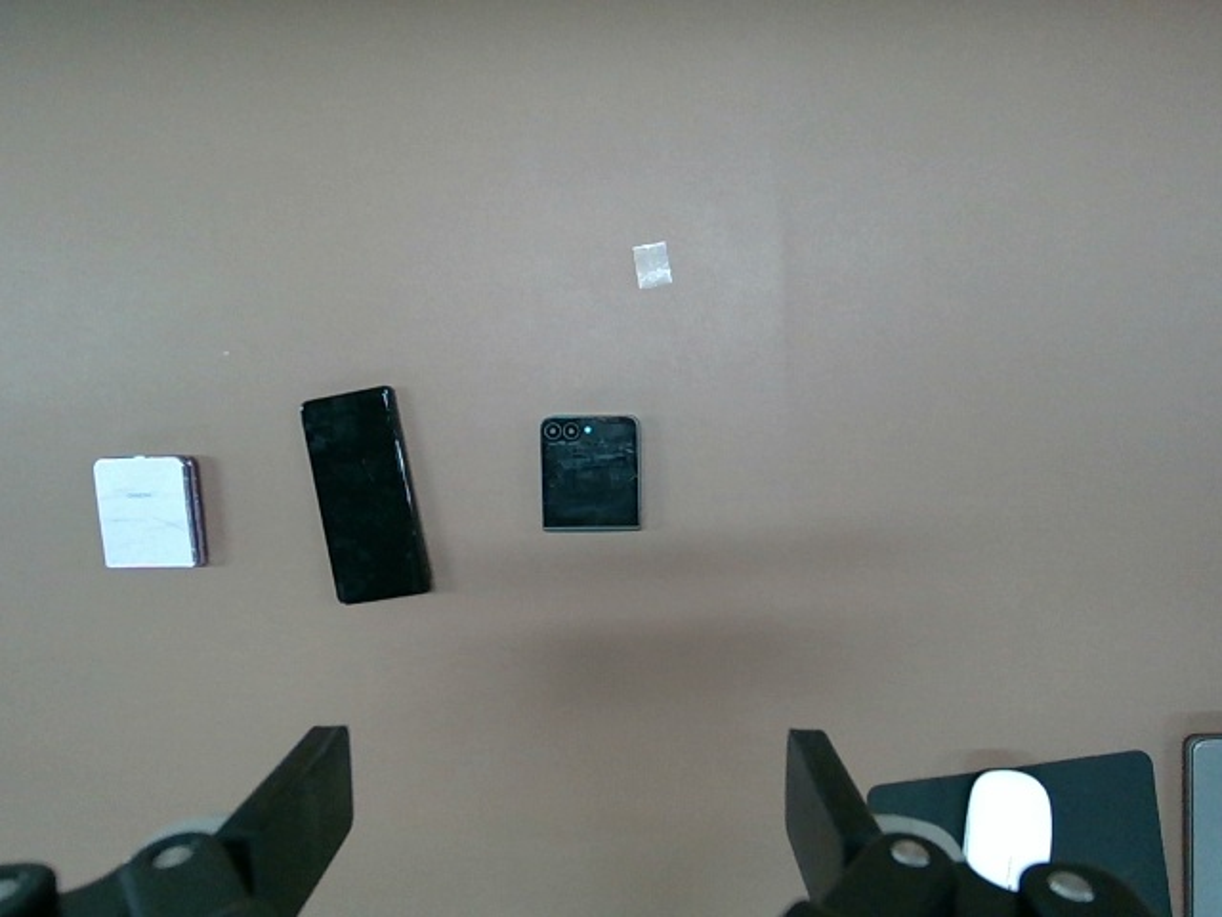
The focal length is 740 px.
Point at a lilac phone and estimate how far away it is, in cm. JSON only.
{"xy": [147, 512], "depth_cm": 56.0}
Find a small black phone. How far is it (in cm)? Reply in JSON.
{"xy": [592, 470], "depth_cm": 54.3}
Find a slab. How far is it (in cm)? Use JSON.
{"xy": [367, 493], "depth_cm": 55.5}
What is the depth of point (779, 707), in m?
0.56
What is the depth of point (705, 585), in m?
0.55
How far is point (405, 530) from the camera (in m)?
0.56
